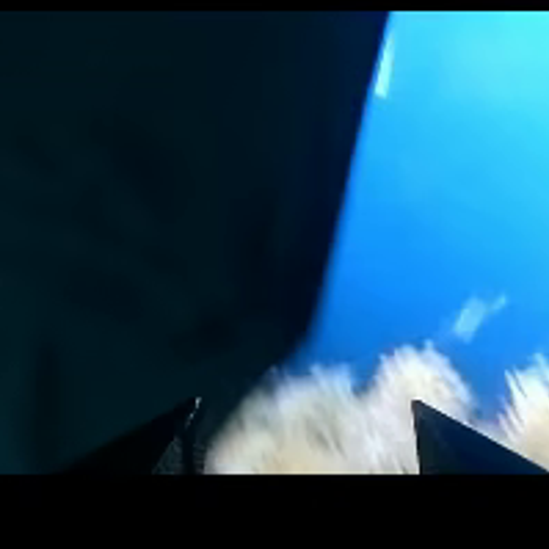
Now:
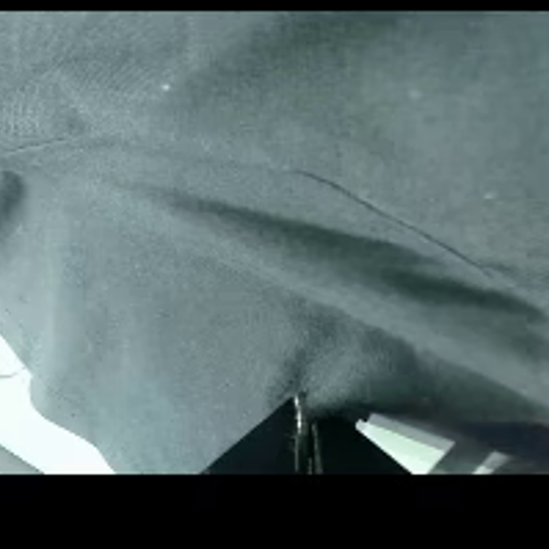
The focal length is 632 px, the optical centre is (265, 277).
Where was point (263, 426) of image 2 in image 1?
on the gripper
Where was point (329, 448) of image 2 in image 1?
on the gripper
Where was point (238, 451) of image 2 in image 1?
on the gripper
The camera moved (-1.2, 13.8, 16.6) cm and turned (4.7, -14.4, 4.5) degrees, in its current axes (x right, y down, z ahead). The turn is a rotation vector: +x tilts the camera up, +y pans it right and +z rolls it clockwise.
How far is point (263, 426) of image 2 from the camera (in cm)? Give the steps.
Match in image 1: it moves with the camera, so can't triangulate
Depth ~ 13.9 cm
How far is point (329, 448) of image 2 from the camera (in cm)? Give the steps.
Match in image 1: it moves with the camera, so can't triangulate
Depth ~ 12.7 cm
